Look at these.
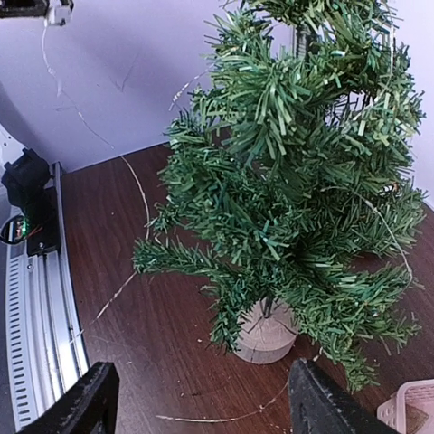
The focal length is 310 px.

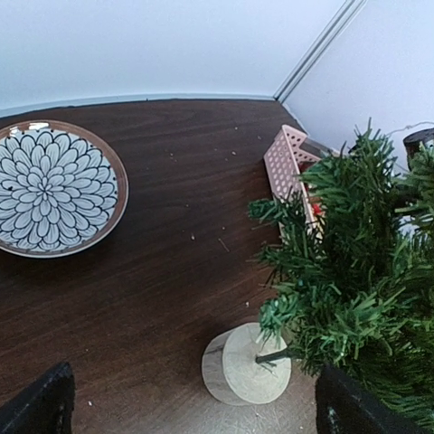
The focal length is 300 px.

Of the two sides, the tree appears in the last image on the right.
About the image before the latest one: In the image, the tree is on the right.
